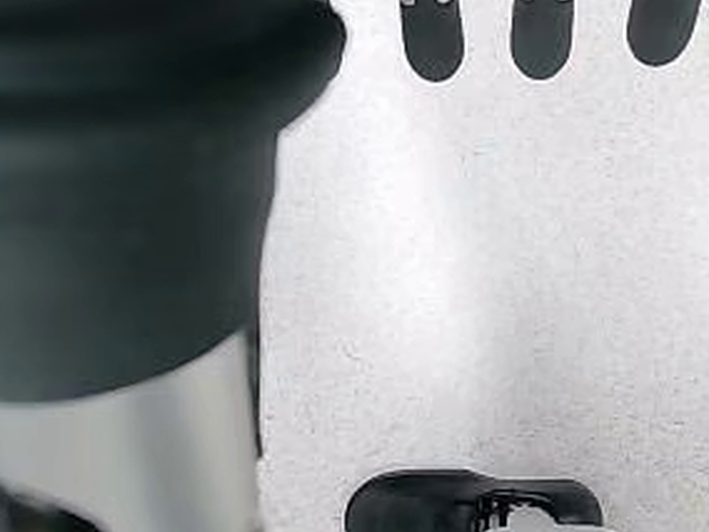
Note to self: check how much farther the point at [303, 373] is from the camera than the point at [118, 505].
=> 51.2 centimeters more distance.
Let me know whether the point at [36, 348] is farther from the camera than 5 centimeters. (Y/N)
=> Y.
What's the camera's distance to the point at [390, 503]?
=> Around 54.6 centimeters.
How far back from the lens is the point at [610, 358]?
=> Roughly 56.5 centimeters.
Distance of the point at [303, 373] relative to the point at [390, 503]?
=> Around 11.6 centimeters.
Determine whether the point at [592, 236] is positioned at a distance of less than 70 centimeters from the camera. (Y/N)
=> Y.
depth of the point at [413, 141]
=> The depth is 60.5 centimeters.
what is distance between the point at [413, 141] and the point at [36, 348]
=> It comes to 54.9 centimeters.
